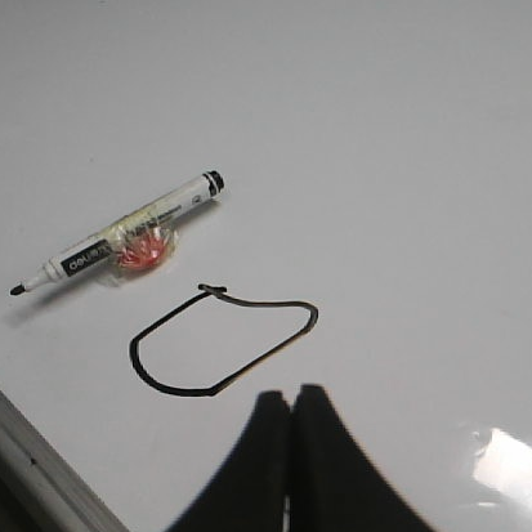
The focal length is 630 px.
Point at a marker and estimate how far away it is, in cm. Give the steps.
Location: (97, 247)
Edges: (13, 294), (222, 177)
Size in pixels = √((222 - 13)² + (294 - 177)²) = 240 px
Real size ≈ 13.9 cm
Distance from the camera = focal length × real size / size in pixels = 630 × 13.9 / 240 = 36.5 cm
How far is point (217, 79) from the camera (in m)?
0.498
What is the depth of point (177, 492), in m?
0.292
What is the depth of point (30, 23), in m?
0.591
